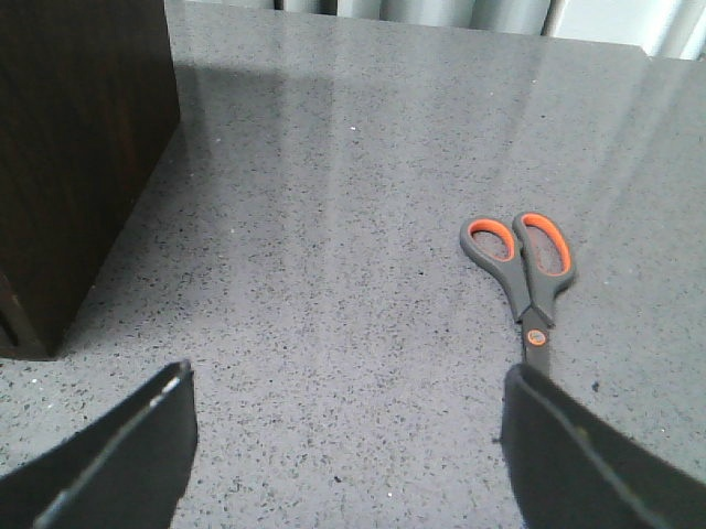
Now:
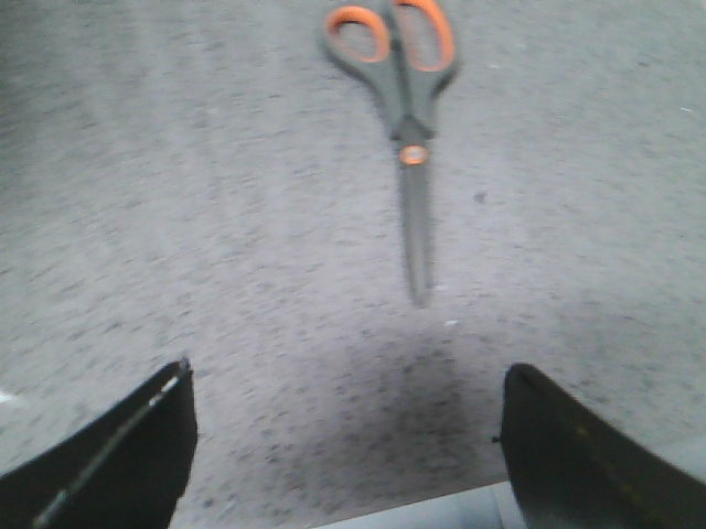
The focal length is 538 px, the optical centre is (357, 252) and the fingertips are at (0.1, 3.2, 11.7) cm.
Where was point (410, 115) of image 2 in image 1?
[533, 306]
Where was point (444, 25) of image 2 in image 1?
[563, 245]
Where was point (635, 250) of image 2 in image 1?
out of view
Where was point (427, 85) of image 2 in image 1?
[548, 286]
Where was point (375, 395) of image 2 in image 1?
out of view
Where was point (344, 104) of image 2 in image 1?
[478, 288]
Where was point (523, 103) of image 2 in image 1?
[634, 316]
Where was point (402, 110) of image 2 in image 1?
[526, 301]
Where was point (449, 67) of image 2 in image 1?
[568, 277]
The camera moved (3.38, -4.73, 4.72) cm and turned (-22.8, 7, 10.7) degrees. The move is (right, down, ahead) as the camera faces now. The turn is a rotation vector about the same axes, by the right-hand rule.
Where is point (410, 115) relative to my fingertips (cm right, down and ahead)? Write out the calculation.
In image 1: (533, 306)
Lens distortion: small
Corrected for the turn = (533, 306) rotated by (22.8, -7, -10.7) degrees = (456, 61)
Disparity in y = 61 - 115 = -54 px
Pixels from centre = 61 - 252 = -191 px
Depth = (focal length * move down - pixels from centre * move ahead) / disparity = (538 * (-4.73) - (-191) * 4.72) / (-54) = (-2544.74 - (-901.52)) / (-54) = -1643.22 / (-54) = 30.4 cm
Right of the camera = (x - centre x) * depth / focal length = (410 - 357) * 30.4 / 538 = 3.0 cm
Down from the camera = (y - centre y) * depth / focal length = (115 - 252) * 30.4 / 538 = -7.7 cm
Offset = (right, down, depth) - fingertips = (3.0, -7.7, 30.4) - (0.1, 3.2, 11.7) = (2.9, -10.9, 18.7) cm
If I closed now, would that point be between the fingertips? no
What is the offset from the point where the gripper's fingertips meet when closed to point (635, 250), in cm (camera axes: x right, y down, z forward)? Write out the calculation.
In image 1: out of view, so can't triangulate
Depth by eye: about 28.5 cm
Right of the camera = (x - centre x) * depth / focal length = (635 - 357) * 28.5 / 538 = 14.7 cm
Down from the camera = (y - centre y) * depth / focal length = (250 - 252) * 28.5 / 538 = -0.1 cm
Offset = (right, down, depth) - fingertips = (14.7, -0.1, 28.5) - (0.1, 3.2, 11.7) = (14.6, -3.3, 16.8) cm
If I closed now, would that point be between the fingertips? no
